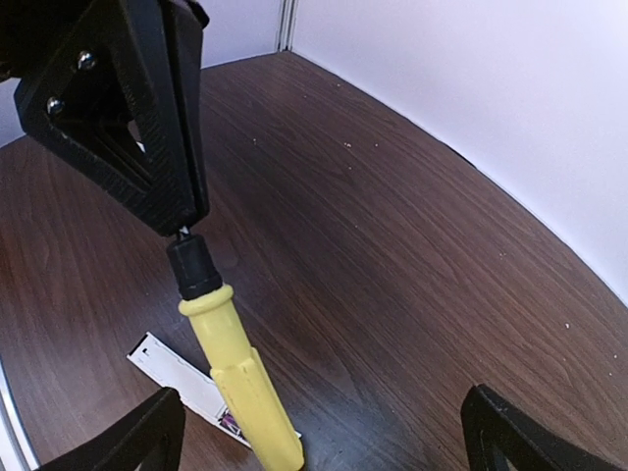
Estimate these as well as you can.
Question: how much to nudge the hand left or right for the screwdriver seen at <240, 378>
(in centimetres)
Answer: left 2.7cm

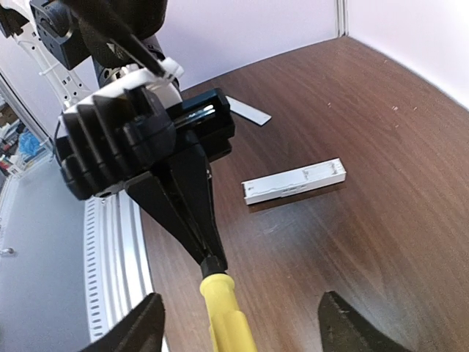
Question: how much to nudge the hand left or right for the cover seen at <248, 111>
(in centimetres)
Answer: right 1.9cm

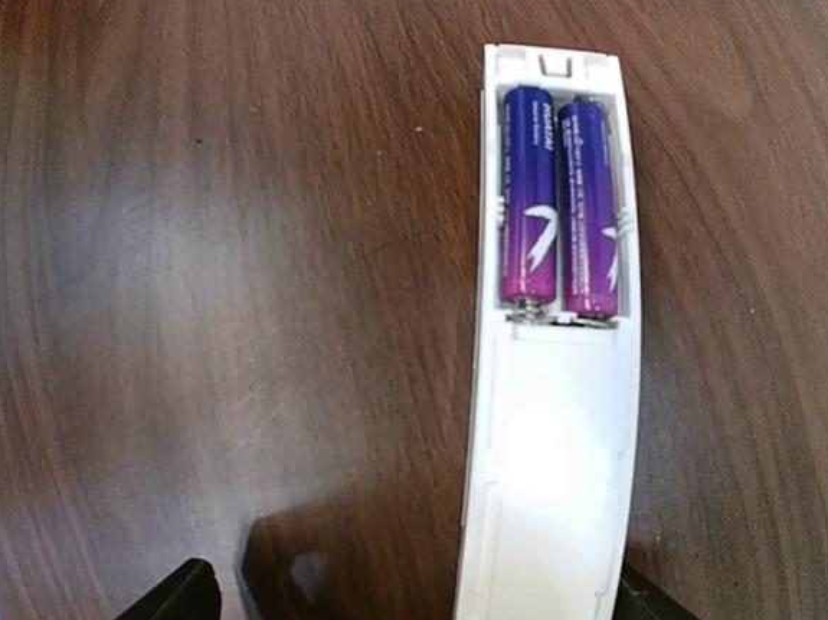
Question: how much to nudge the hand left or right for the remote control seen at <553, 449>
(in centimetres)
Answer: right 2.5cm

